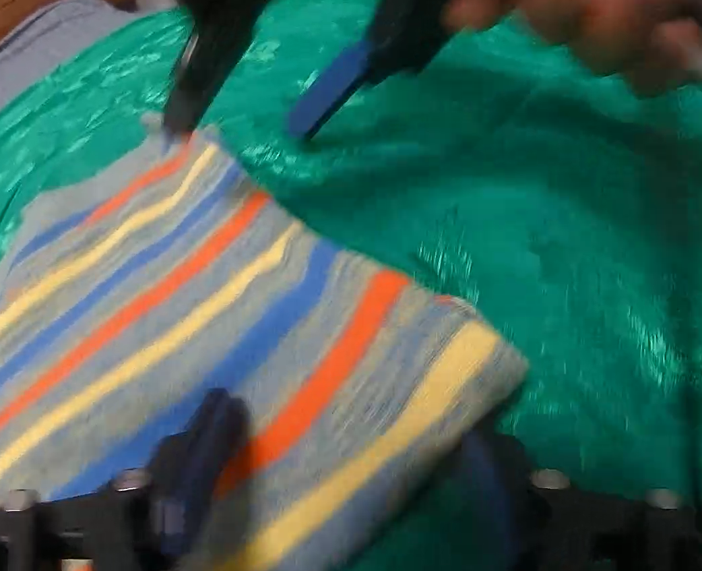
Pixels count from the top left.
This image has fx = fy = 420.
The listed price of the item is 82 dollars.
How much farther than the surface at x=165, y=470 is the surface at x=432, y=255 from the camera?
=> The range offset of the surface at x=432, y=255 beyond the surface at x=165, y=470 is 0.069 meters.
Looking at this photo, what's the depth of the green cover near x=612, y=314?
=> From the look of it, the green cover near x=612, y=314 is 0.118 meters from the camera.
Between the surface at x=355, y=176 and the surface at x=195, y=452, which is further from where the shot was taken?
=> Between the surface at x=195, y=452 and the surface at x=355, y=176, the one lying at greater depth is the surface at x=355, y=176.
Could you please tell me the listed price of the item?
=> 82 dollars
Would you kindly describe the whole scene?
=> A grey fabric with orange, yellow and blue stripes lies on a shiny, wrinkled green covering. Dark gripper fingers appear at the bottom, and another dark tool with blue on it reaches in from the top, touching the fabric. Part of a hand is visible at the upper right, and the image is somewhat blurry.
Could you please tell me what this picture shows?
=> It shows a striped cloth lying on a shiny green surface, with dark gripper jaws around it.
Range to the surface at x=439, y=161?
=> Measured from the camera, the surface at x=439, y=161 is 0.179 meters away.
